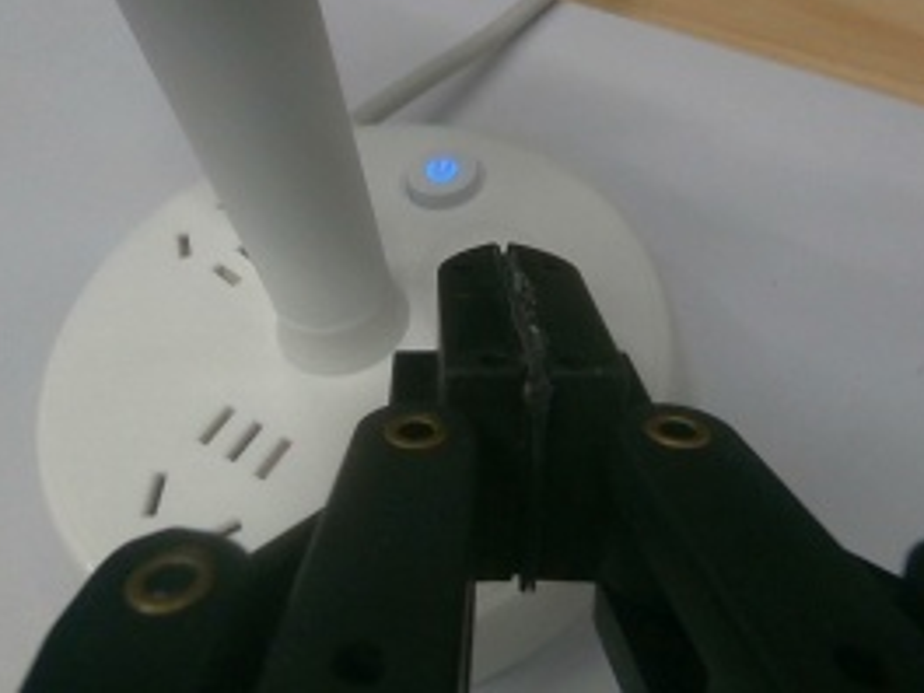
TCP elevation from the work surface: 49 mm
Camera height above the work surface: 138 mm
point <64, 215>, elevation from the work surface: 0 mm
